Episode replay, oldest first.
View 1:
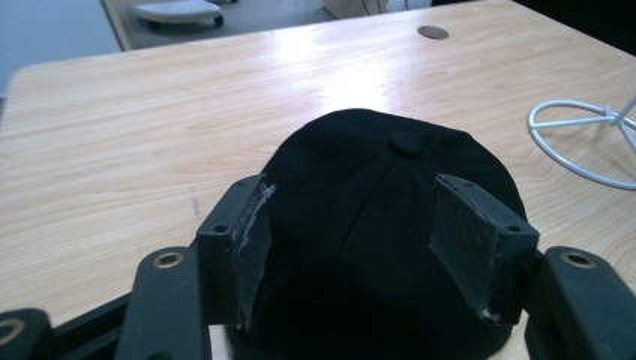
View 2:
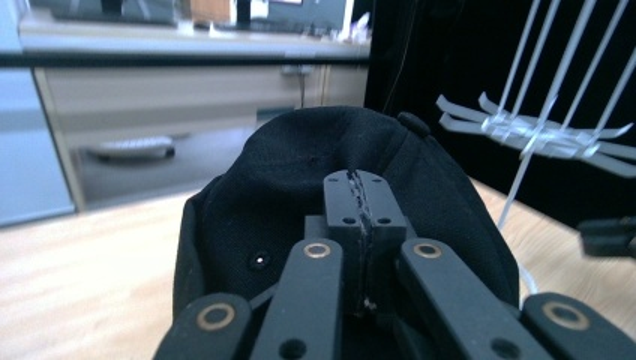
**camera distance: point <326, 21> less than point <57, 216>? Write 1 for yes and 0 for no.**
0

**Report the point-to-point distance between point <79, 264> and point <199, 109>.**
1129 mm

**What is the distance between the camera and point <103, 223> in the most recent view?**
447 mm

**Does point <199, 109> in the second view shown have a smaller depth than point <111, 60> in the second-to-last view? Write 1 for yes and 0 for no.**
0

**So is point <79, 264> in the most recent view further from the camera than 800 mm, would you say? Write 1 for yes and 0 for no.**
0

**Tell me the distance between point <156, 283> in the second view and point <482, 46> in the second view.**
1280 mm

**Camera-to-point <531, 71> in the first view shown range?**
438 mm

